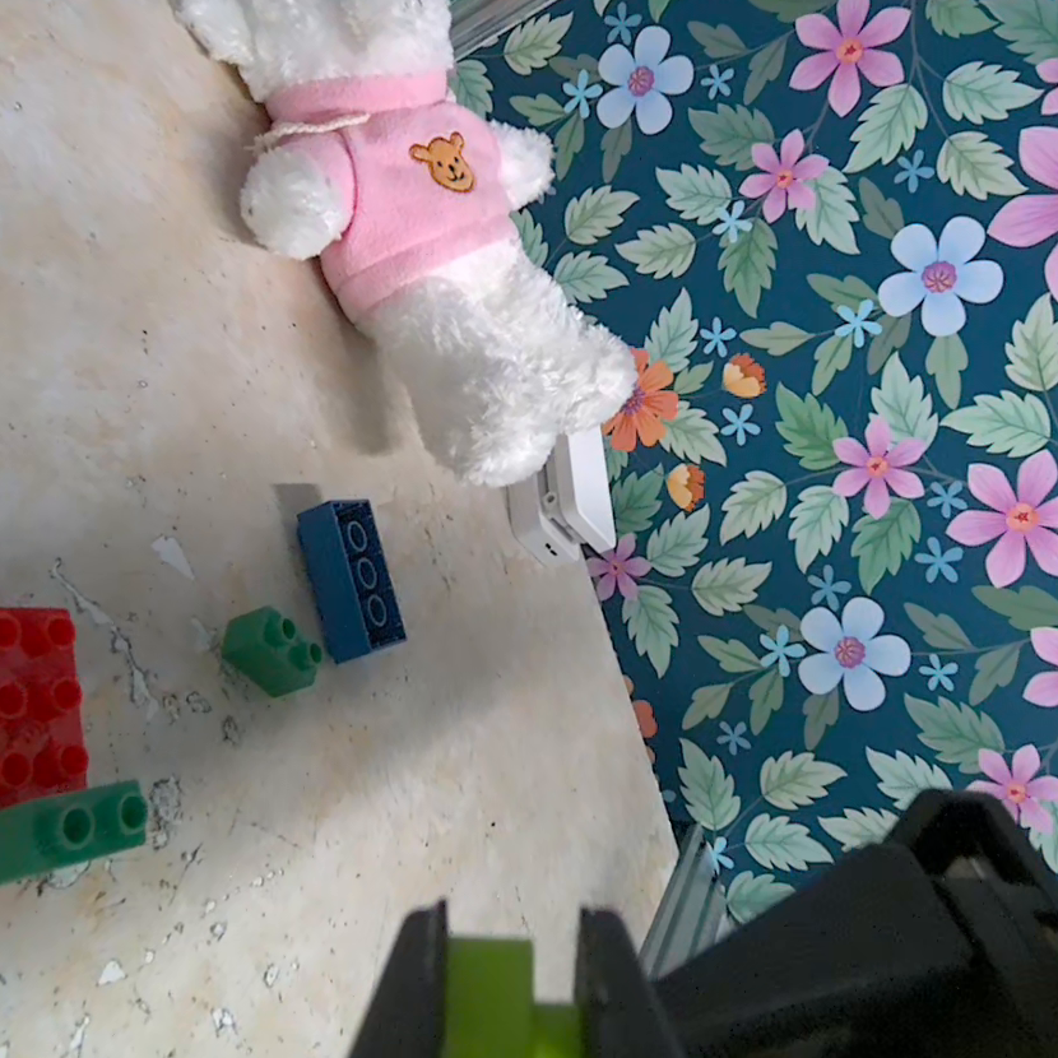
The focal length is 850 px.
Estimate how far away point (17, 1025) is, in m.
0.213
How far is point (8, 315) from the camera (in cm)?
28.1
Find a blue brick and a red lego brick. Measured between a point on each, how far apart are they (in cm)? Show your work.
Blue brick: at (340, 534), depth ≈ 37.1 cm
Red lego brick: at (0, 688), depth ≈ 21.3 cm
Offset in the image plane ≈ 5.6 cm
Depth offset = 37.1 − 21.3 = 15.8 cm
Straight-line distance = √(offset in the image plane² + depth offset²) = √(5.6² + 15.8²) = 16.8 cm
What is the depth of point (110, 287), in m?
0.327
